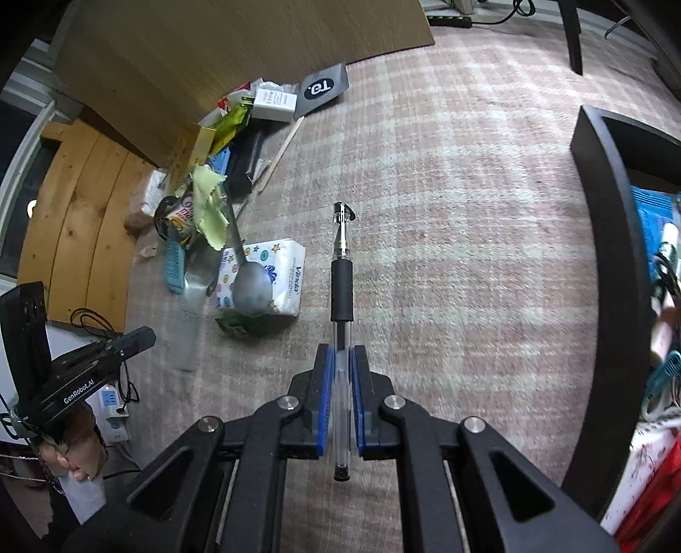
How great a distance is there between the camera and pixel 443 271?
167 millimetres

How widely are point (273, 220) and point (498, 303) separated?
208 mm

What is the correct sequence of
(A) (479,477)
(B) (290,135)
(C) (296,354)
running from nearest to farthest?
(A) (479,477), (C) (296,354), (B) (290,135)

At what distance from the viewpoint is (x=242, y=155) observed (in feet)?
0.898

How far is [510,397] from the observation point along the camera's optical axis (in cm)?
13.0

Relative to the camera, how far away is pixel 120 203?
37.8 cm

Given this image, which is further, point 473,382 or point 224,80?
point 224,80

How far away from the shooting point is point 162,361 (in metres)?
0.300

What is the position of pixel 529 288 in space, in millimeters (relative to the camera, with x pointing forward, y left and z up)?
(139, -122, -4)

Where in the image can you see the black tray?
(613, 264)

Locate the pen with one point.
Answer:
(341, 289)

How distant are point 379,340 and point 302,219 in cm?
12.5

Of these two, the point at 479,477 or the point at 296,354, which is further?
the point at 296,354

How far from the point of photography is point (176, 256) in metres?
0.293

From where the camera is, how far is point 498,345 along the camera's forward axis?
0.465 feet

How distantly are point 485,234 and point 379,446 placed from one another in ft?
0.498

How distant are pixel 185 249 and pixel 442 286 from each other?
1.001ft

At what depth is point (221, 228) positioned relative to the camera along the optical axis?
24.5cm

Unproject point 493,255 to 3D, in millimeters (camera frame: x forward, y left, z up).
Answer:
(154, -101, 18)
